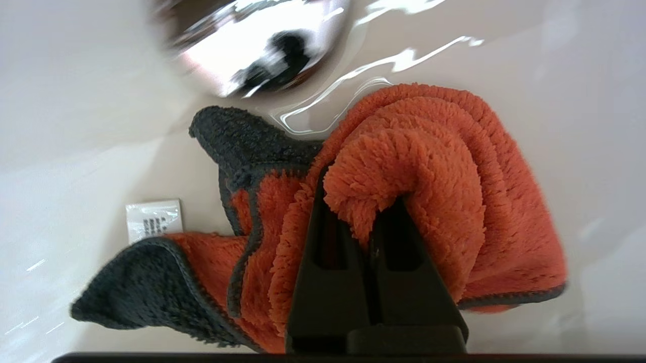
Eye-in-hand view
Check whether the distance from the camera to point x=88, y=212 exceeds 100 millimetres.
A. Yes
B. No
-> A.
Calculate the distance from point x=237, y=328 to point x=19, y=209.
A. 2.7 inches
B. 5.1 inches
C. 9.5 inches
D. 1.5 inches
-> B.
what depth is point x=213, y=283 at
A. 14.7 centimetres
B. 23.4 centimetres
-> A.
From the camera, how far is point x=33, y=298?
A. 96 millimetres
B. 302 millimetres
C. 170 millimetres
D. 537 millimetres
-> C.
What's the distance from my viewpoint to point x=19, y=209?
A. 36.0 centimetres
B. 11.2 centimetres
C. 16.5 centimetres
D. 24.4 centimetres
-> C.
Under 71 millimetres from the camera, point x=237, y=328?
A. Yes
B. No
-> B.
